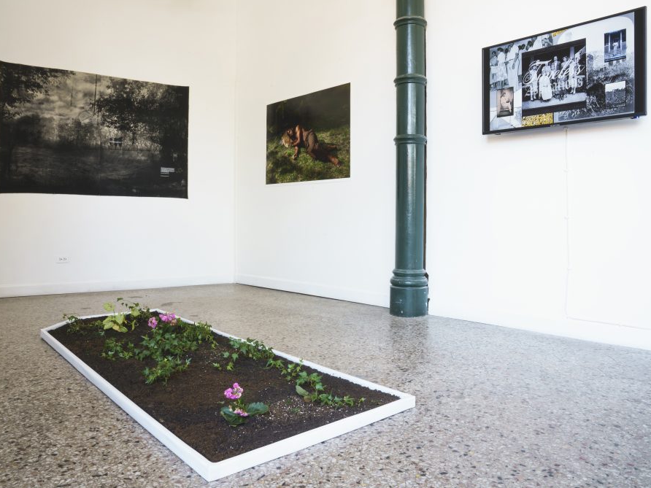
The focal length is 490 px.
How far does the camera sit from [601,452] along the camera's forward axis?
1581 mm

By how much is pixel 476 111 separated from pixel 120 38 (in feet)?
13.7

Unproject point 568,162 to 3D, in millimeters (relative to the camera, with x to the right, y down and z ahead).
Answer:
(1656, -556, 3301)

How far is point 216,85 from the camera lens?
6282 millimetres

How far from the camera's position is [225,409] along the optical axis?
1.74 m

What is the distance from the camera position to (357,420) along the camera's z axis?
5.79 feet

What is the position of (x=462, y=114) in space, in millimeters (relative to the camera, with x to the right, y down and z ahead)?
(1099, -1036, 3907)

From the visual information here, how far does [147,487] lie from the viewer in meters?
1.36

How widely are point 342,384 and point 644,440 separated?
3.77 feet

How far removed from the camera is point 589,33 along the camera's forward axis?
122 inches

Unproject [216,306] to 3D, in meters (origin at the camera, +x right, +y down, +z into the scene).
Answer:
(-1.01, 0.57, 4.54)

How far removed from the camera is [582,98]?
314cm

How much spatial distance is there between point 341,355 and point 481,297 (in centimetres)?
154

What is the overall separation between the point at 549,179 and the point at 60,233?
4839 millimetres

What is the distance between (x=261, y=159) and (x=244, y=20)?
6.04 feet

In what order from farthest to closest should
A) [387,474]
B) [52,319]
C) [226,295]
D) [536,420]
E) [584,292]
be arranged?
[226,295]
[52,319]
[584,292]
[536,420]
[387,474]

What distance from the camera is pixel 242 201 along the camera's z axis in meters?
6.29

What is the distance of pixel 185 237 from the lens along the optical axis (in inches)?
239

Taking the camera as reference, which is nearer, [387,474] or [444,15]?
[387,474]

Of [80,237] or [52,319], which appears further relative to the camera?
[80,237]

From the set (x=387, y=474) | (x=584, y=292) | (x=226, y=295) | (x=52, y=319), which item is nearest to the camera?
(x=387, y=474)

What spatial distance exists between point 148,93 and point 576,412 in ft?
18.1
